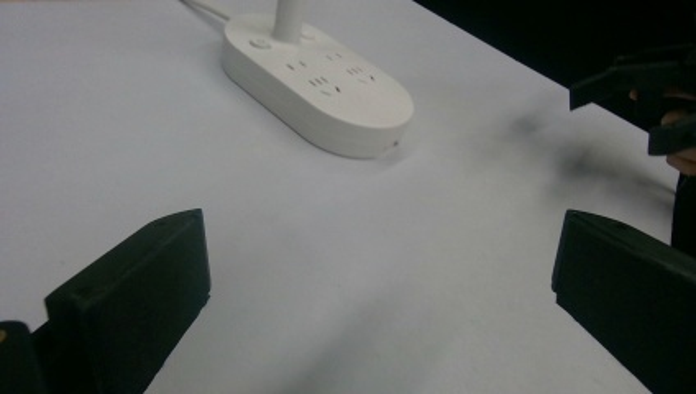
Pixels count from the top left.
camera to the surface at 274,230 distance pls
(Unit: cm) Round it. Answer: 20
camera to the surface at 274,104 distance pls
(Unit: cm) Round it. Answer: 27
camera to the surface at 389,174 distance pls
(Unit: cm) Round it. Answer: 27
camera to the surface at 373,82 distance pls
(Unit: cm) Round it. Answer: 29
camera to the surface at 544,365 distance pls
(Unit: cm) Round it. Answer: 19
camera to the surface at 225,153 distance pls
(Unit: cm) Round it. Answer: 23
